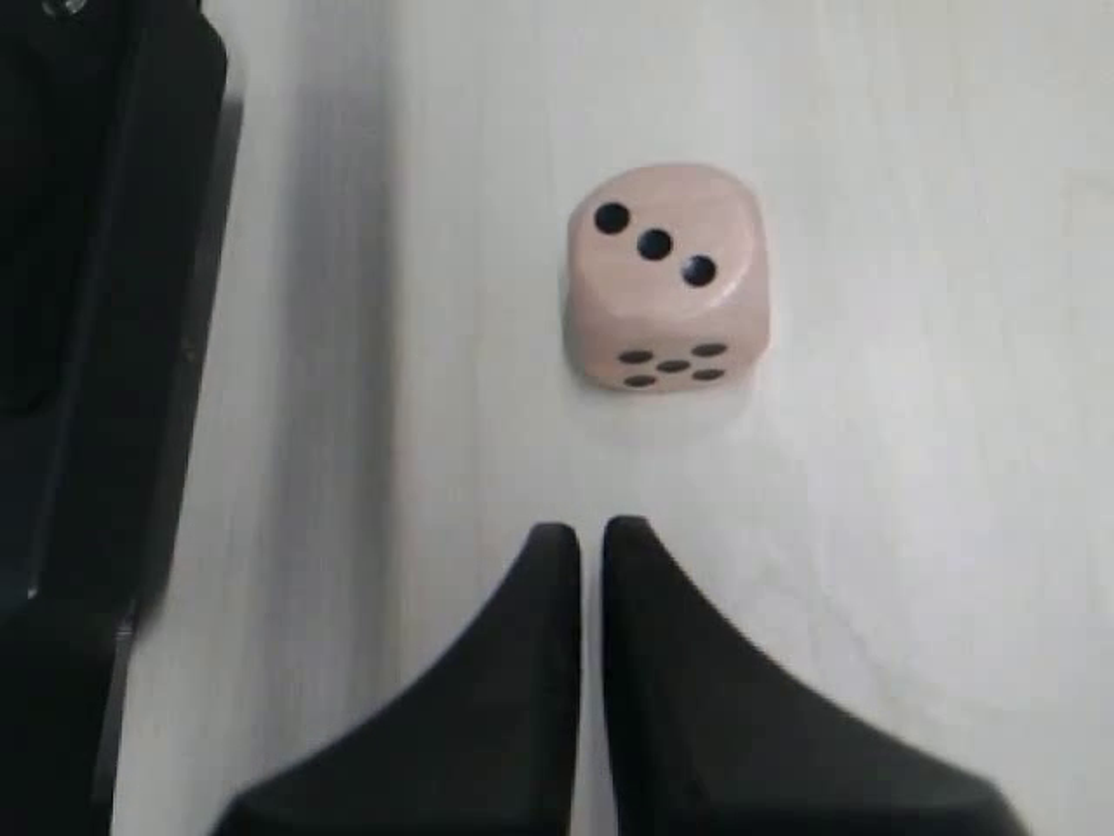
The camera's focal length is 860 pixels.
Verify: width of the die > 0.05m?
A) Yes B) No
B)
